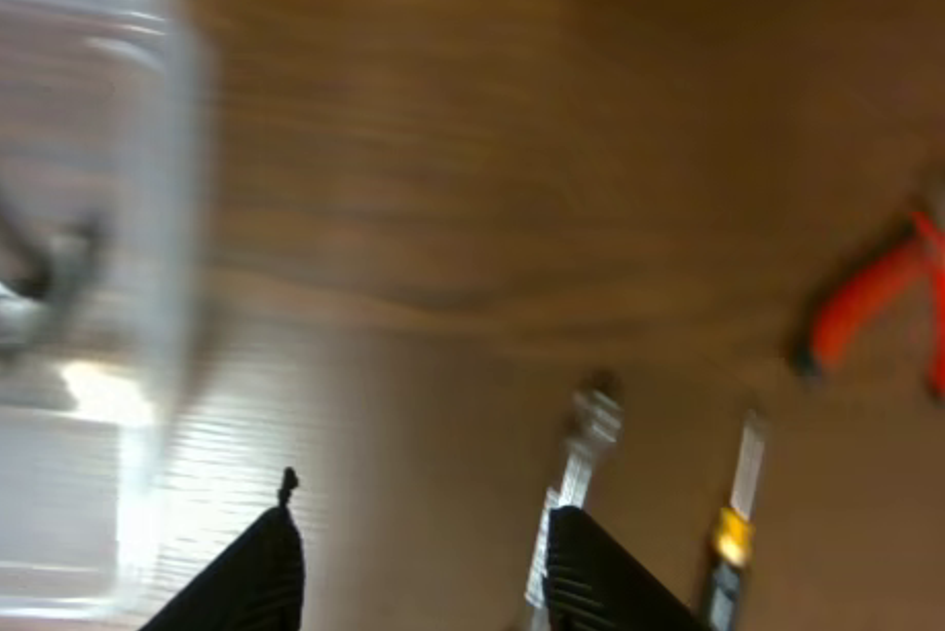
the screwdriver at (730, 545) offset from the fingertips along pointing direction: 6.6 inches
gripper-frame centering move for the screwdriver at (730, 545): 5.7 inches right; 6.2 inches down
